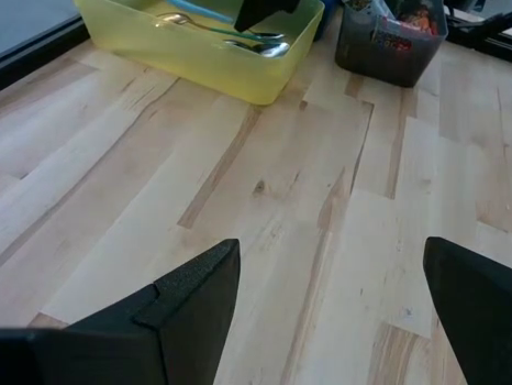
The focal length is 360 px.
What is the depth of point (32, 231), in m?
0.263
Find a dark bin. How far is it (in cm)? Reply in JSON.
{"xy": [392, 65], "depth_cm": 48.2}
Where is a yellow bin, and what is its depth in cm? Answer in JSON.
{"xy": [185, 50], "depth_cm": 38.5}
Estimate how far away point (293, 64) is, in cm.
43.0
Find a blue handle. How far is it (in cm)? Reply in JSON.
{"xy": [207, 12], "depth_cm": 52.1}
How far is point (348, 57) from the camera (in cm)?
49.3
